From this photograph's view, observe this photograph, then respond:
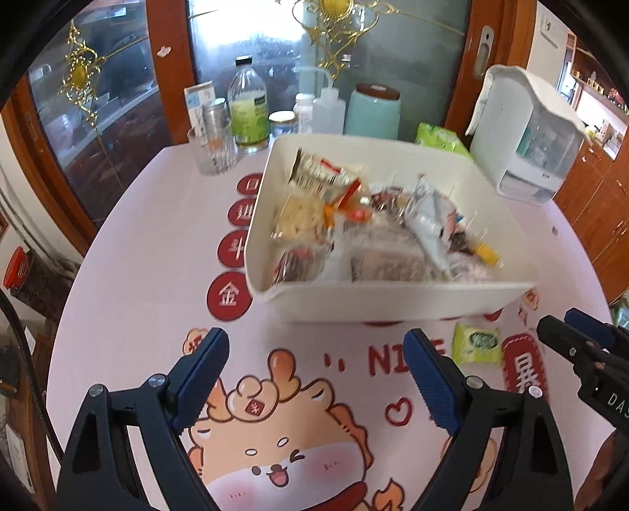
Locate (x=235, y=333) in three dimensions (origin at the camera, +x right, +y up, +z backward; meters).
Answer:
(-0.080, -0.069, -0.233)

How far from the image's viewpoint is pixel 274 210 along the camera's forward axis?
27.2 cm

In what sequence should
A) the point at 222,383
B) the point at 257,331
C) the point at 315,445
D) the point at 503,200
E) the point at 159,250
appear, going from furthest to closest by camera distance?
the point at 503,200 → the point at 159,250 → the point at 257,331 → the point at 222,383 → the point at 315,445

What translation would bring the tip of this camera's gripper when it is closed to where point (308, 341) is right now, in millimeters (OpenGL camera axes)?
(-4, -39, -102)

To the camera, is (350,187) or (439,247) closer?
(439,247)

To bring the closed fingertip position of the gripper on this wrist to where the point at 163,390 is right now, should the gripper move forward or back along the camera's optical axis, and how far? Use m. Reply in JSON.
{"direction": "back", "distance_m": 0.068}

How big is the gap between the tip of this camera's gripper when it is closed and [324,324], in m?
0.115

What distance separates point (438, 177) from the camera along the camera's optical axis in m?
0.344

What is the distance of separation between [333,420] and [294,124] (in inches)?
18.58

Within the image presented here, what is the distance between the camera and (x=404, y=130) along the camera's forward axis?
0.502m

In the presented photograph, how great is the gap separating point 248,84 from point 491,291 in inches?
18.63

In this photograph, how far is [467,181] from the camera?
318 millimetres

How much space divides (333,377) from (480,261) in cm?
22.0

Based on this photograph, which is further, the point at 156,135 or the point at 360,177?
the point at 156,135

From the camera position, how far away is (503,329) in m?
0.235

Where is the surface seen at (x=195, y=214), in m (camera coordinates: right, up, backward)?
(-0.178, 0.079, -0.332)

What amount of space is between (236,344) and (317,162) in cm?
21.4

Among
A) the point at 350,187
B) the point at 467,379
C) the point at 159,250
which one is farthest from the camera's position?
the point at 159,250

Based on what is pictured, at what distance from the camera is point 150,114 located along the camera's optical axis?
1.145 metres

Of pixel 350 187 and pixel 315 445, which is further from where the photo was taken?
pixel 350 187

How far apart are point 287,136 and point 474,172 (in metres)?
0.291

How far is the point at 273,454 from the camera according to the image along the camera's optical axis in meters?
0.166

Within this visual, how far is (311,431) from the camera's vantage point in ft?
0.595

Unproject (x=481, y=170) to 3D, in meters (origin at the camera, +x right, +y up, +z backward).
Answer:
(0.383, 0.220, -0.421)

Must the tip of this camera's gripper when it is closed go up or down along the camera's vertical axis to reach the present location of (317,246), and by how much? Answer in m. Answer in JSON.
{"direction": "up", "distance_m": 0.056}

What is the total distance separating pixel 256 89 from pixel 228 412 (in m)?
0.482

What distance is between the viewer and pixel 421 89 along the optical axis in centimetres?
40.7
